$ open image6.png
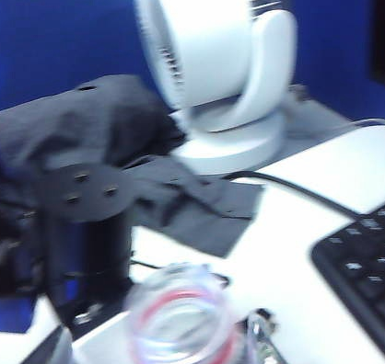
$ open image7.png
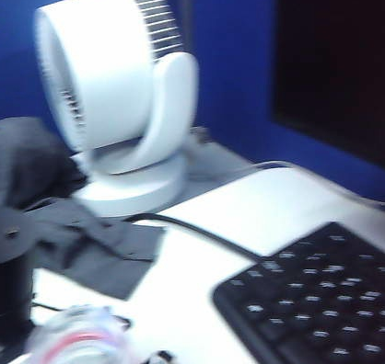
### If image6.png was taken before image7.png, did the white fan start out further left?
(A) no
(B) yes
A

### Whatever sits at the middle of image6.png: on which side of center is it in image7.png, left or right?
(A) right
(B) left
B

